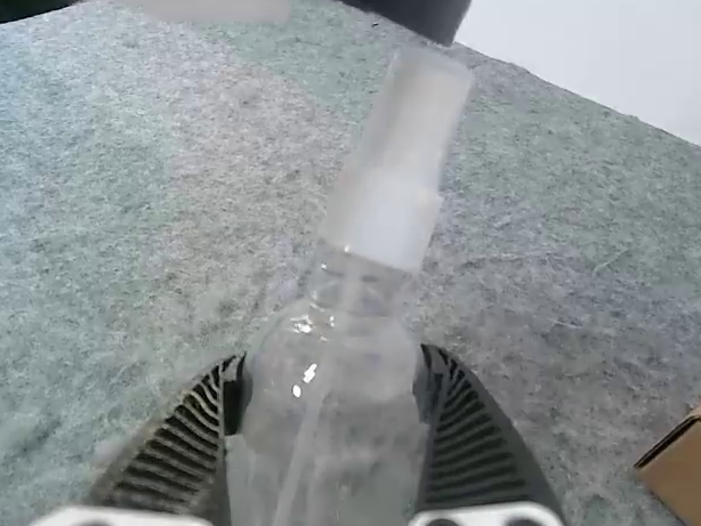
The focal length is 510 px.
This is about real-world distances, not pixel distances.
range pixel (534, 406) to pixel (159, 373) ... 172 millimeters.
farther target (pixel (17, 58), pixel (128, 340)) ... Pixel (17, 58).
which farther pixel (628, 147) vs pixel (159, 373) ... Pixel (628, 147).
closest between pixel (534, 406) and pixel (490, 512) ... Pixel (490, 512).
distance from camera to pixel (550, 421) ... 235 millimeters.
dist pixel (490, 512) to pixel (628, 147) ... 428 millimeters.
